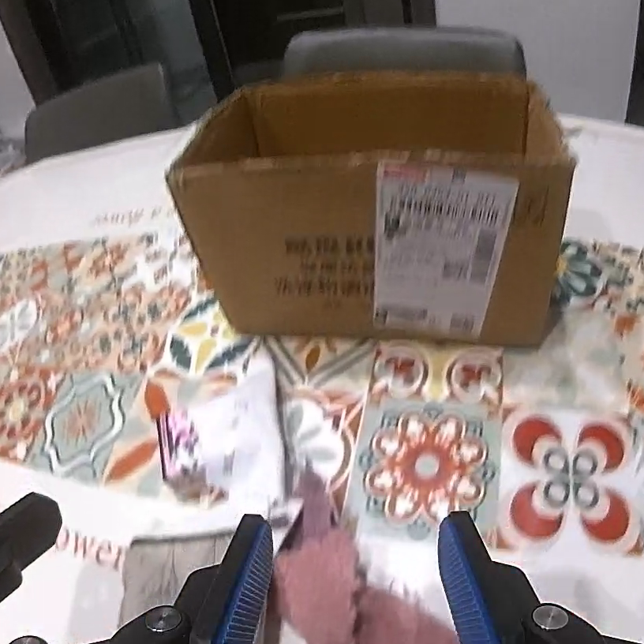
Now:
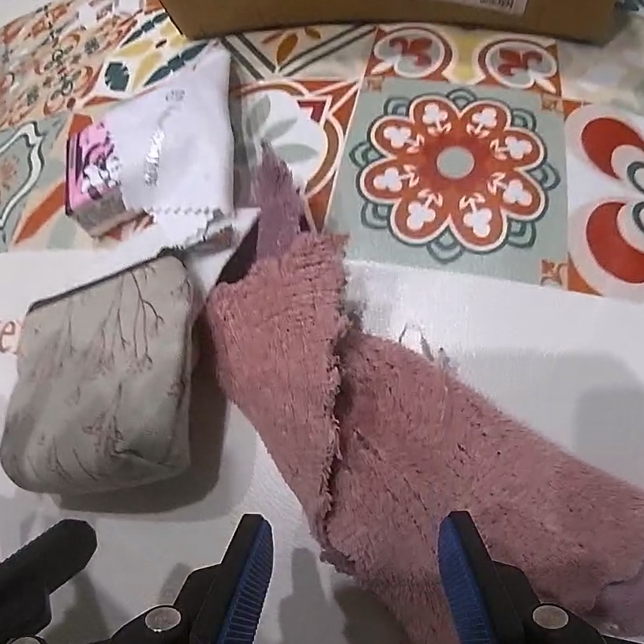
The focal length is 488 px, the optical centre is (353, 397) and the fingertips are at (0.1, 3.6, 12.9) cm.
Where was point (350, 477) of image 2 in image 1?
out of view
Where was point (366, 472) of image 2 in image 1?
out of view
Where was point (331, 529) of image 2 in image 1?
out of view
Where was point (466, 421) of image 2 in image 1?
[430, 634]
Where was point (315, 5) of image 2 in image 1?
[333, 327]
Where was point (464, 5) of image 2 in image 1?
[438, 332]
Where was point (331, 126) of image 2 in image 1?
[346, 435]
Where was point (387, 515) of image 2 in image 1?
out of view
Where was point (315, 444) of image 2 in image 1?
out of view
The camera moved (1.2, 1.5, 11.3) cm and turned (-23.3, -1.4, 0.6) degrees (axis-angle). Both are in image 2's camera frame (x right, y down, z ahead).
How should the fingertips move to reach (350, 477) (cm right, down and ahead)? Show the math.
In image 1: out of view, so can't triangulate
Estimated depth: about 14.1 cm
Right of the camera = (x - centre x) * depth / focal length = (350 - 353) * 14.1 / 488 = -0.1 cm
Down from the camera = (y - centre y) * depth / focal length = (477 - 397) * 14.1 / 488 = 2.3 cm
From the fingertips = (right, down, depth) - fingertips = (-0.1, 2.3, 14.1) - (0.1, 3.6, 12.9) = (-0.2, -1.3, 1.2) cm
If I closed now, would that point be between the fingertips? maybe
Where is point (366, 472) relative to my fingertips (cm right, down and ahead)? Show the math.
In image 1: out of view, so can't triangulate
Estimated depth: about 14.2 cm
Right of the camera = (x - centre x) * depth / focal length = (366 - 353) * 14.2 / 488 = 0.4 cm
Down from the camera = (y - centre y) * depth / focal length = (472 - 397) * 14.2 / 488 = 2.2 cm
From the fingertips = (right, down, depth) - fingertips = (0.4, 2.2, 14.2) - (0.1, 3.6, 12.9) = (0.3, -1.4, 1.3) cm
If I closed now, would that point be between the fingertips? no
